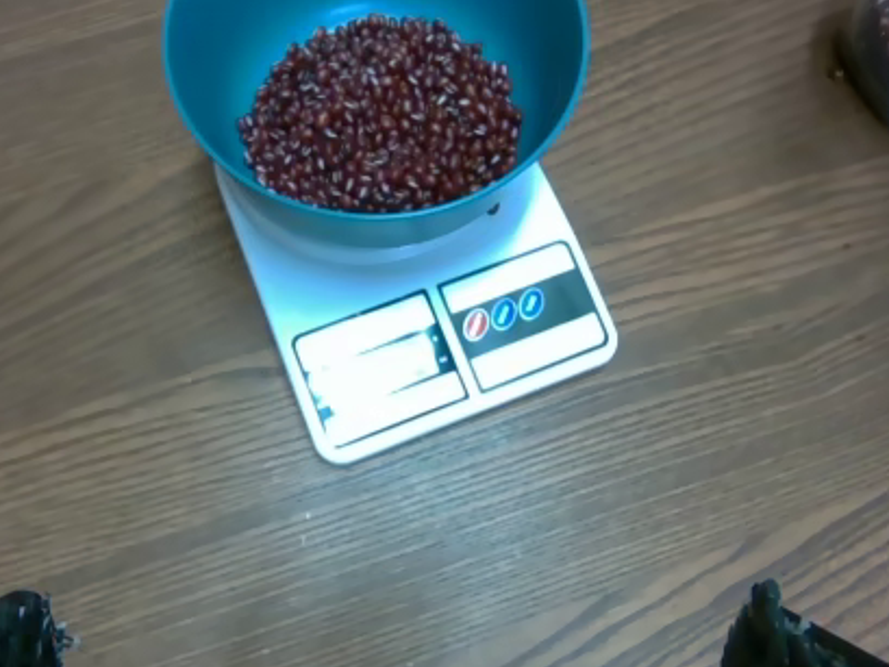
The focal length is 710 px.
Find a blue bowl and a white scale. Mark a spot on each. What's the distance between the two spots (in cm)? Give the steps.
Blue bowl: pixel (233, 31), depth ≈ 31.2 cm
White scale: pixel (431, 329), depth ≈ 33.1 cm
Gap across the image ≈ 15.8 cm
Depth gap = 33.1 - 31.2 = 1.9 cm
Total distance = sqrt(gap across the image^2 + depth gap^2) = sqrt(15.8^2 + 1.9^2) = 15.9 cm
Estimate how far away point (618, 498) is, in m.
0.33
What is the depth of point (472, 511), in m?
0.33
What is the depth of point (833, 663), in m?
0.07
